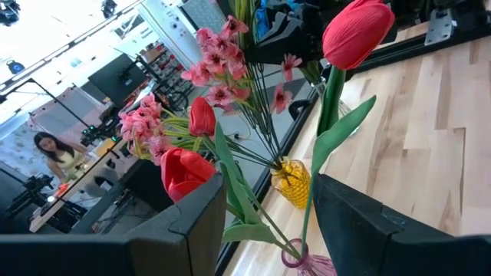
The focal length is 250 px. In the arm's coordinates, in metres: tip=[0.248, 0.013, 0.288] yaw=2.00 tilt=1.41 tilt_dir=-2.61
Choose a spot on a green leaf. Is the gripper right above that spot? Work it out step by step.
Green leaf: pixel (333, 137)
Going straight down, the gripper lands: below the image
Error right in the image ≈ 0.035 m
Error up in the image ≈ 0.076 m
Image right, in the arm's axes = (cos(yaw), sin(yaw)) = (cos(2.00), sin(2.00)) = (-0.416, 0.909)
Image up, in the arm's axes = (-sin(yaw), cos(yaw)) = (-0.909, -0.416)
Move = error right × image right + error up × image up = 0.035 × (-0.416, 0.909) + 0.076 × (-0.909, -0.416) = (-0.084, 0.000) m
Target = tip + move = (0.248, 0.013) + (-0.084, 0.000) = (0.164, 0.013) m
Length of the move = √((-0.084)² + 0.000²) = 0.084 m
Lined up (within 0.02 m)? 0.084 ≥ 0.02, so no
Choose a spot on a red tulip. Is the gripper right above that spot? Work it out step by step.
Red tulip: pixel (357, 30)
Going straight down, the gripper lands: below the image
Error right in the image ≈ 0.073 m
Error up in the image ≈ 0.069 m
Image right, in the arm's axes = (cos(yaw), sin(yaw)) = (cos(2.00), sin(2.00)) = (-0.416, 0.909)
Image up, in the arm's axes = (-sin(yaw), cos(yaw)) = (-0.909, -0.416)
Move = error right × image right + error up × image up = 0.073 × (-0.416, 0.909) + 0.069 × (-0.909, -0.416) = (-0.093, 0.038) m
Target = tip + move = (0.248, 0.013) + (-0.093, 0.038) = (0.155, 0.051) m
Length of the move = √((-0.093)² + 0.038²) = 0.100 m
Lined up (within 0.02 m)? 0.100 ≥ 0.02, so no
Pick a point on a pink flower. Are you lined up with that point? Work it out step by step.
Pink flower: pixel (292, 61)
Going straight down, the gripper lands: below the image
Error right in the image ≈ 0.038 m
Error up in the image ≈ 0.239 m
Image right, in the arm's axes = (cos(yaw), sin(yaw)) = (cos(2.00), sin(2.00)) = (-0.416, 0.909)
Image up, in the arm's axes = (-sin(yaw), cos(yaw)) = (-0.909, -0.416)
Move = error right × image right + error up × image up = 0.038 × (-0.416, 0.909) + 0.239 × (-0.909, -0.416) = (-0.233, -0.065) m
Target = tip + move = (0.248, 0.013) + (-0.233, -0.065) = (0.015, -0.052) m
Length of the move = √((-0.233)² + (-0.065)²) = 0.242 m
Lined up (within 0.02 m)? 0.242 ≥ 0.02, so no
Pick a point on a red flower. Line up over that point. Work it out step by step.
Red flower: pixel (202, 116)
Going straight down, the gripper lands: below the image
Error right in the image ≈ -0.074 m
Error up in the image ≈ 0.161 m
Image right, in the arm's axes = (cos(yaw), sin(yaw)) = (cos(2.00), sin(2.00)) = (-0.416, 0.909)
Image up, in the arm's axes = (-sin(yaw), cos(yaw)) = (-0.909, -0.416)
Move = error right × image right + error up × image up = -0.074 × (-0.416, 0.909) + 0.161 × (-0.909, -0.416) = (-0.116, -0.134) m
Target = tip + move = (0.248, 0.013) + (-0.116, -0.134) = (0.132, -0.121) m
Length of the move = √((-0.116)² + (-0.134)²) = 0.177 m
Lined up to begin with (within 0.02 m)? 0.177 ≥ 0.02, so no
